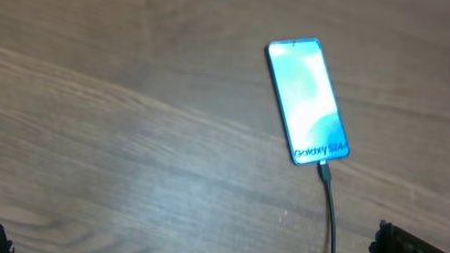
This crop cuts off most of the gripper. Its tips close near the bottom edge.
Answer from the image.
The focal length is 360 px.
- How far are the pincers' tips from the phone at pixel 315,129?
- 379 mm
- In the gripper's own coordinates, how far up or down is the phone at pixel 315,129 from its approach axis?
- 131 mm down
